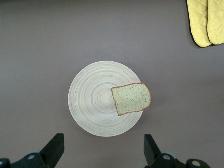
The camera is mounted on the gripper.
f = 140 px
Q: The plate at (92, 101) on the left side of the tool? Answer yes or no.
A: Yes
Q: How far is it from the fingertips to the bread at (132, 98) (inches)? Roughly is fine.
A: 14 inches
Q: gripper pushed 30 inches where it points... still short of the plate at (92, 101)? Answer yes or no.
A: No
